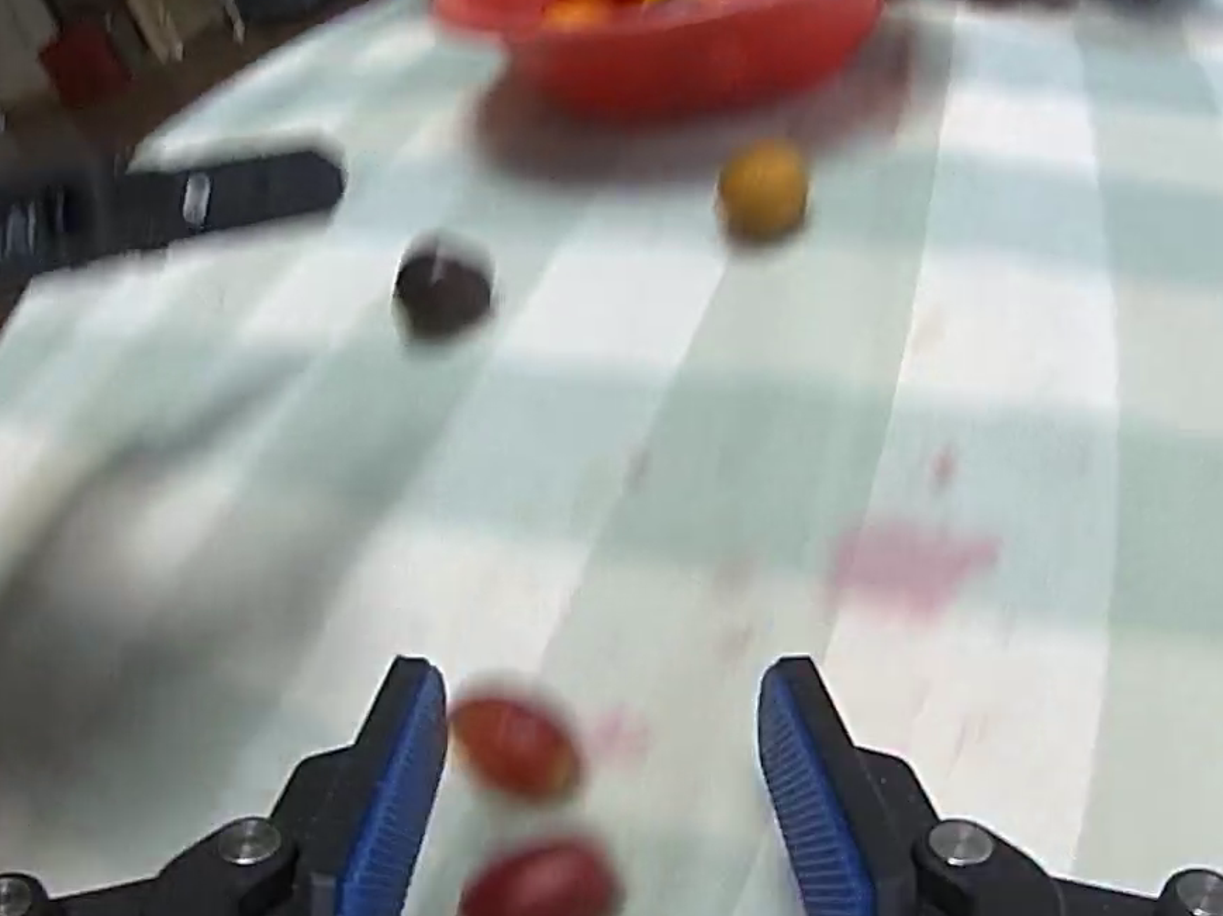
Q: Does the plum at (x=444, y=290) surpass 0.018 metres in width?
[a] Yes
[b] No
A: [a]
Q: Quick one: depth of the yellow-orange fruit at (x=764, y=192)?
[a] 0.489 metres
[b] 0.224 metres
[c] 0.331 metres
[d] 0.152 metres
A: [b]
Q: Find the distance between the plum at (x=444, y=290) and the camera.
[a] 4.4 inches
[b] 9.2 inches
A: [b]
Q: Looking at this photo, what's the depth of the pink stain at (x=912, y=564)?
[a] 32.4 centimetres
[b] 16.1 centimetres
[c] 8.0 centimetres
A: [b]
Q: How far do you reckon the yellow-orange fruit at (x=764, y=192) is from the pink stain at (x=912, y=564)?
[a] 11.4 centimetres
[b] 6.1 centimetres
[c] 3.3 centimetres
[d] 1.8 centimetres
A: [a]
